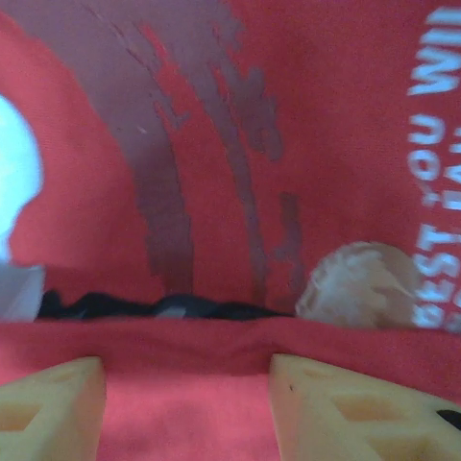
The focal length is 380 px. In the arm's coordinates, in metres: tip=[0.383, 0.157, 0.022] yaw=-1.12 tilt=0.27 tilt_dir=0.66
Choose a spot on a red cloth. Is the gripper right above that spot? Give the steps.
Red cloth: at (186, 396)
Spot straight below the gripper: (187, 373)
Error right in the picture ≈ 0.000 m
Error up in the picture ≈ -0.008 m
Picture right, in the arm's axes = (cos(yaw), sin(yaw)) = (cos(-1.12), sin(-1.12)) = (0.436, -0.900)
Picture up, in the arm's axes = (-sin(yaw), cos(yaw)) = (0.900, 0.436)
Move = error right × picture right + error up × picture up = 0.000 × (0.436, -0.900) + (-0.008) × (0.900, 0.436) = (-0.007, -0.003) m
Goal = tip + move = (0.383, 0.157) + (-0.007, -0.003) = (0.376, 0.154) m
Length of the move = √((-0.007)² + (-0.003)²) = 0.008 m
Lined up (within 0.02 m)? 0.008 < 0.02, so yes
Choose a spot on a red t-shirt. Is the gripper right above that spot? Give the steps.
Red t-shirt: at (225, 141)
Spot straight below the gripper: (187, 373)
Error right in the picture ≈ 0.009 m
Error up in the picture ≈ 0.056 m
Picture right, in the arm's axes = (cos(yaw), sin(yaw)) = (cos(-1.12), sin(-1.12)) = (0.436, -0.900)
Picture up, in the arm's axes = (-sin(yaw), cos(yaw)) = (0.900, 0.436)
Move = error right × picture right + error up × picture up = 0.009 × (0.436, -0.900) + 0.056 × (0.900, 0.436) = (0.054, 0.016) m
Goal = tip + move = (0.383, 0.157) + (0.054, 0.016) = (0.437, 0.173) m
Length of the move = √(0.054² + 0.016²) = 0.056 m
Lined up (within 0.02 m)? 0.056 ≥ 0.02, so no
